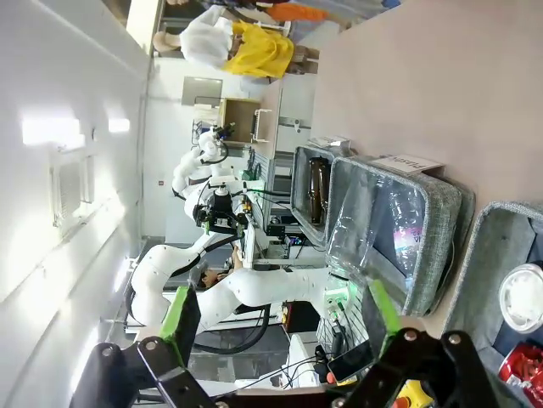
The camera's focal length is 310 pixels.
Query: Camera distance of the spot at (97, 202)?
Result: About 329 centimeters.
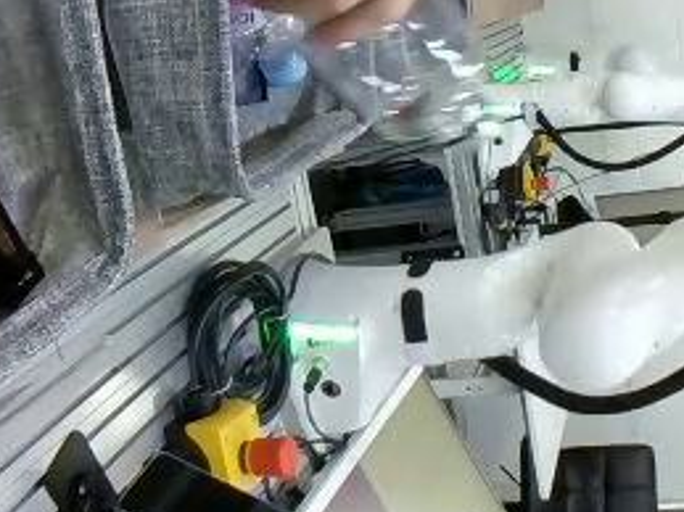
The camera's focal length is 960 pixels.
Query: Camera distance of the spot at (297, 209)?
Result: About 112 centimeters.
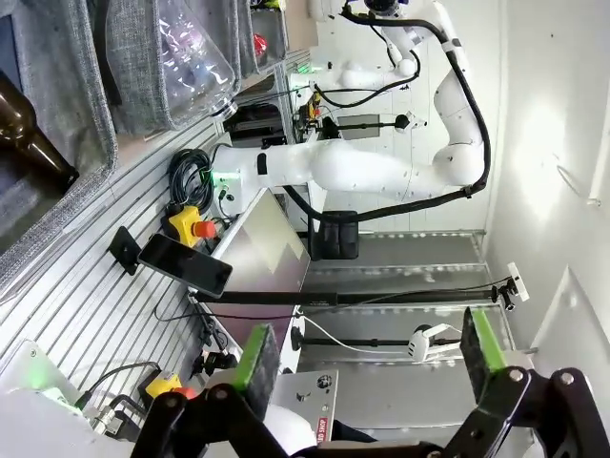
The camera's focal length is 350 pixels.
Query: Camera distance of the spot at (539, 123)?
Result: About 228 centimeters.
